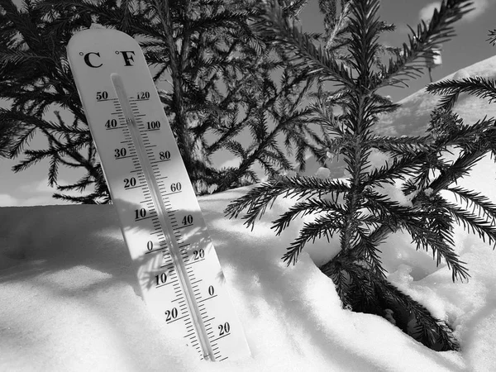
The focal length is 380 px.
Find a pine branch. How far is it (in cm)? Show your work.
Pixel: (279, 190)
Edge pixels: (224, 212), (343, 182)
Apparent size = sqrt((343 - 224)^2 + (212 - 182)^2) = 123 px
Real size ≈ 9.5 cm
Depth = focal length * real size / apparent size = 380 * 9.5 / 123 = 29.3 cm
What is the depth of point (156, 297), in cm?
27.5
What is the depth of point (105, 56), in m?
0.32
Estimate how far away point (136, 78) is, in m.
0.33
